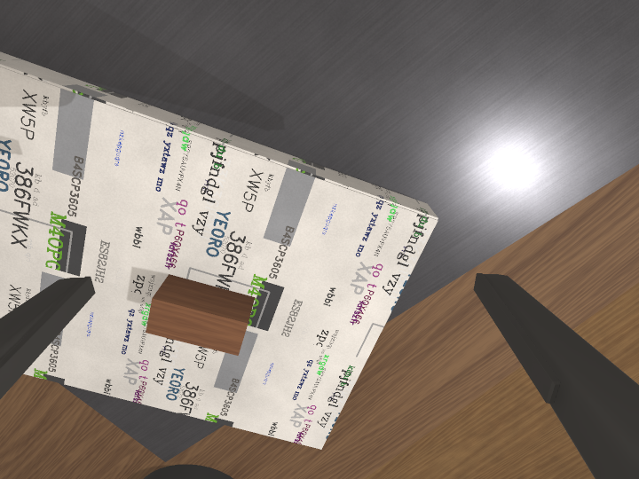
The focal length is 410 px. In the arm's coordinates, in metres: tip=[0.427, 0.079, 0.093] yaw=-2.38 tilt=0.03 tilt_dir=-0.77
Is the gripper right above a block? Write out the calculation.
Block: pixel (200, 314)
Where the gripper would land: (297, 194)
Gap right in the image ≈ -0.047 m
Gap up in the image ≈ -0.052 m
Image right, in the arm's axes = (cos(yaw), sin(yaw)) = (cos(-2.38), sin(-2.38)) = (-0.724, -0.690)
Image up, in the arm's axes = (-sin(yaw), cos(yaw)) = (0.690, -0.724)
Move = gap right × image right + gap up × image up = -0.047 × (-0.724, -0.690) + (-0.052) × (0.690, -0.724) = (-0.002, 0.070) m
New position = tip + move = (0.427, 0.079) + (-0.002, 0.070) = (0.425, 0.149) m
Length of the move = √((-0.002)² + 0.070²) = 0.070 m
Lined up (within 0.02 m)? 0.070 ≥ 0.02, so no
